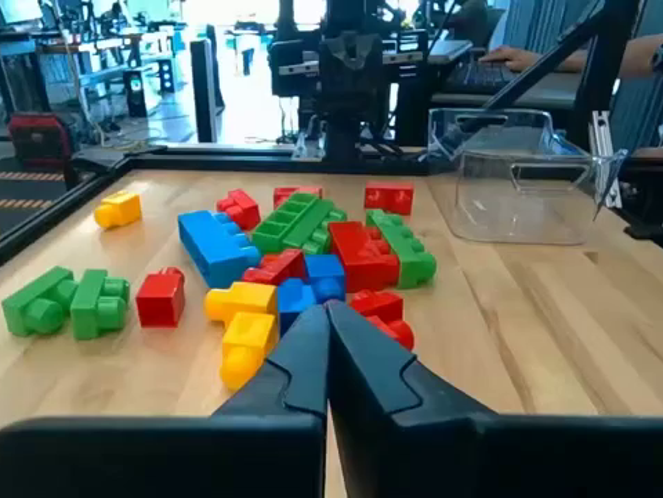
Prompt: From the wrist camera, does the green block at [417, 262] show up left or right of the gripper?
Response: right

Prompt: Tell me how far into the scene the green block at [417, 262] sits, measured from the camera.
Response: 0.424 m

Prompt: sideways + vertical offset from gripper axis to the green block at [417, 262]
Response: 0.118 m to the right, then 0.097 m down

